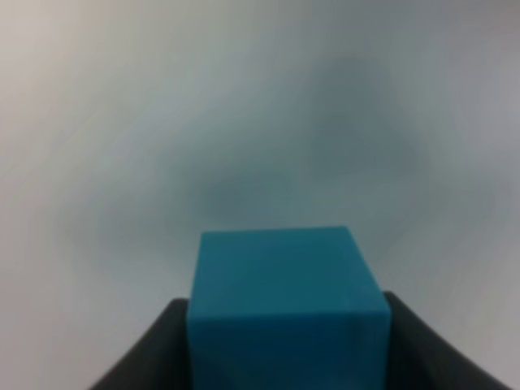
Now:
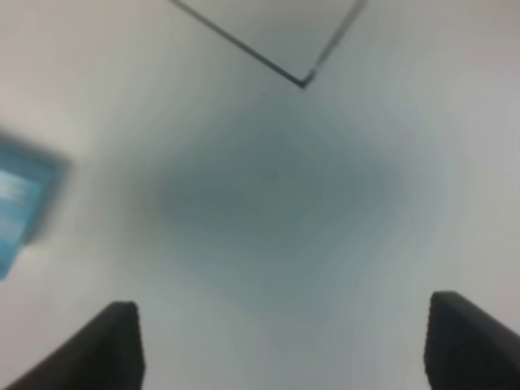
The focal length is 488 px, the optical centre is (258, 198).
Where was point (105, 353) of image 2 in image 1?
on the gripper
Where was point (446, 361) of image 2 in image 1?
on the gripper
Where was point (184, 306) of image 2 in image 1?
out of view
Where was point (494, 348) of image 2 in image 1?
on the gripper
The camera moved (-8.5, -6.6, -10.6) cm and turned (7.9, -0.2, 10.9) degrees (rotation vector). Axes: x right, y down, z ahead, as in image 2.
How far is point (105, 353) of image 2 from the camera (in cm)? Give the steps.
In image 1: it moves with the camera, so can't triangulate
Estimated depth ≈ 9.6 cm
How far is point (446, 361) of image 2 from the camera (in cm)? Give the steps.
In image 1: it moves with the camera, so can't triangulate
Estimated depth ≈ 10.7 cm
